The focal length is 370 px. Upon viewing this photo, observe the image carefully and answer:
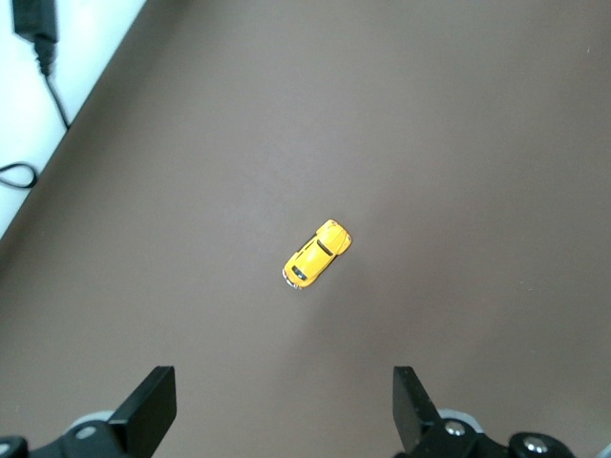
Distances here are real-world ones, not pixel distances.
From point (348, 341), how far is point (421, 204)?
0.740 feet

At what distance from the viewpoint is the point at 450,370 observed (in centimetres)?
54.2

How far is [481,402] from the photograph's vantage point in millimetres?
543

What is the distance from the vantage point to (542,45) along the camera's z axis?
0.520 meters

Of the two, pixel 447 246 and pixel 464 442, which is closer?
pixel 464 442

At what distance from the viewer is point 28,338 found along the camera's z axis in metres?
0.551

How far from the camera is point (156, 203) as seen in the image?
53.8 centimetres

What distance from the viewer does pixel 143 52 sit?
0.530 m

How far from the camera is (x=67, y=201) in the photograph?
0.541 m

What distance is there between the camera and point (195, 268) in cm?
54.2

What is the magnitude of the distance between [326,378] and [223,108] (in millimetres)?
422

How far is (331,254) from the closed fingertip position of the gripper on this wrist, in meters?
0.359

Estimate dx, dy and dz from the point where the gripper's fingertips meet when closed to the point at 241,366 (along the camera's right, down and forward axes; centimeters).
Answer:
(-9.0, 13.6, 38.3)

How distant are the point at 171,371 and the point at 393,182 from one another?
443 millimetres

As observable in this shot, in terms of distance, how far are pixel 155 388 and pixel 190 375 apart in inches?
18.19

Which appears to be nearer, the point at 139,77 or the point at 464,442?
the point at 464,442

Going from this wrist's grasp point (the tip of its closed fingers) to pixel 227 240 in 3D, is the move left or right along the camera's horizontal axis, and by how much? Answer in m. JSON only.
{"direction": "left", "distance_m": 0.107}

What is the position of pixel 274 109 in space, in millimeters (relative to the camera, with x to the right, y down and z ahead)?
(-49, -178, 530)

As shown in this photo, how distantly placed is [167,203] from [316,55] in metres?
0.302

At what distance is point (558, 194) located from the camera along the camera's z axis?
0.528 meters

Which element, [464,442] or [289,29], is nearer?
[464,442]

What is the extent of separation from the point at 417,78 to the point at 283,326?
1.337ft

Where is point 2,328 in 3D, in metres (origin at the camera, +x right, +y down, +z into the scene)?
(-0.460, 0.144, 0.551)

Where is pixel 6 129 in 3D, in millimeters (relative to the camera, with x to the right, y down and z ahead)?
(-400, -137, 485)

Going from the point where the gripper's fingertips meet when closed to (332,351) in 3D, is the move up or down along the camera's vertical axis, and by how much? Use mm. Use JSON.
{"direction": "down", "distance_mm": 113}
